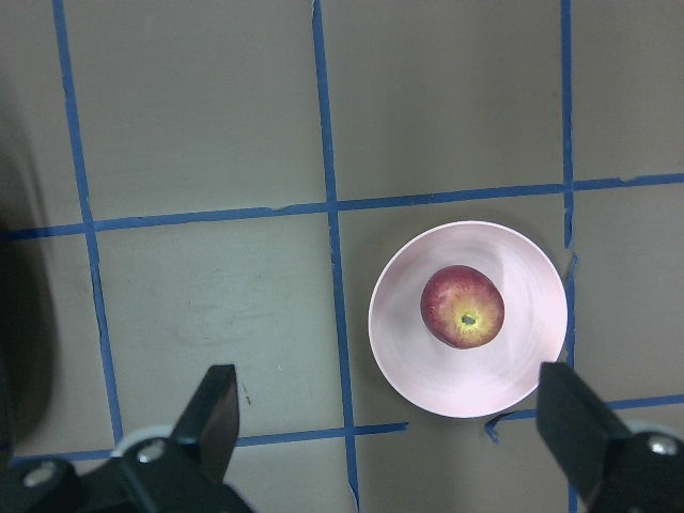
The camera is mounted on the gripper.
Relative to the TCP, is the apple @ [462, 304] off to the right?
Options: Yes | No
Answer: Yes
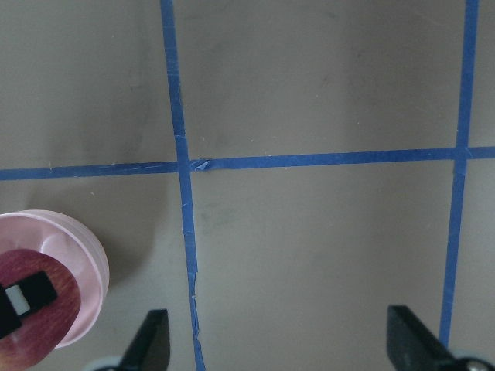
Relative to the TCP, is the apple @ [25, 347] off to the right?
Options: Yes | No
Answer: No
